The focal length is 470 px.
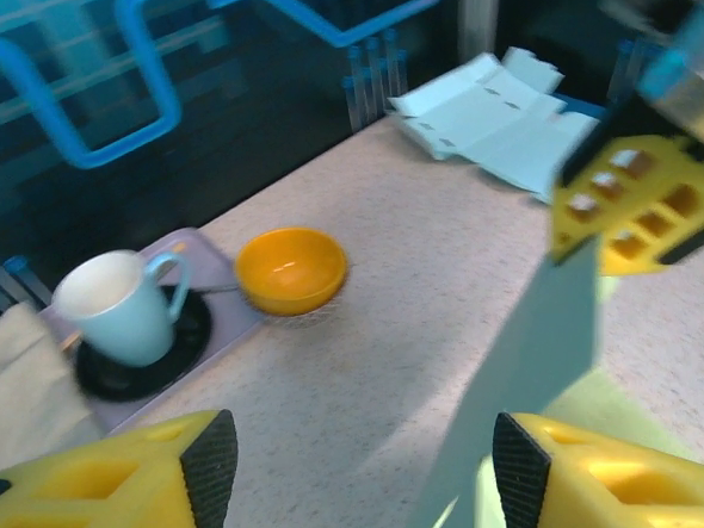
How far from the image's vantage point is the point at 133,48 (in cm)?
49.5

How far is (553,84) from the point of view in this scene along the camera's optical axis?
723 mm

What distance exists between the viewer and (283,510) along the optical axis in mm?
382

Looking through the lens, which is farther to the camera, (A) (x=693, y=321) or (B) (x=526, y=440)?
(A) (x=693, y=321)

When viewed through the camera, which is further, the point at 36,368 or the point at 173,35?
the point at 173,35

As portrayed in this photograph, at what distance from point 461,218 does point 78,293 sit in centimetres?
43.4

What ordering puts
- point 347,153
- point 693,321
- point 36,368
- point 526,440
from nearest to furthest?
1. point 526,440
2. point 693,321
3. point 36,368
4. point 347,153

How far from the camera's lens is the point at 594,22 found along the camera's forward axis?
2.220 feet

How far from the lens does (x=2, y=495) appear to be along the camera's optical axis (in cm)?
6.1

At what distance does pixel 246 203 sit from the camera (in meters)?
0.67

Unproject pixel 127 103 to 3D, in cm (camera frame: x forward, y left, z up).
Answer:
(51.8, 25.1, 18.0)

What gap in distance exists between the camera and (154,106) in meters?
0.54

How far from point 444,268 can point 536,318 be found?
36.8 cm

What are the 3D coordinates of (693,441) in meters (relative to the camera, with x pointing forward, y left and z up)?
(0.370, -0.278, -0.145)

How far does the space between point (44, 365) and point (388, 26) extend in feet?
2.10

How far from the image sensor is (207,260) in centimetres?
59.3

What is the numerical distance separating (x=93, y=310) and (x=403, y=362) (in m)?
0.30

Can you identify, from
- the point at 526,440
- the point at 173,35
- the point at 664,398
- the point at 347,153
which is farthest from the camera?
the point at 347,153

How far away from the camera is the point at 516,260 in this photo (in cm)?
53.0

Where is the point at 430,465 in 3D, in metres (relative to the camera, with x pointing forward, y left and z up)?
(0.389, -0.066, -0.170)

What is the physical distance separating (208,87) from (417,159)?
1.001 ft

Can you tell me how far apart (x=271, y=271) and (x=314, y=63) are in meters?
0.33

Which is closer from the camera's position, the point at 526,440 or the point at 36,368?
the point at 526,440
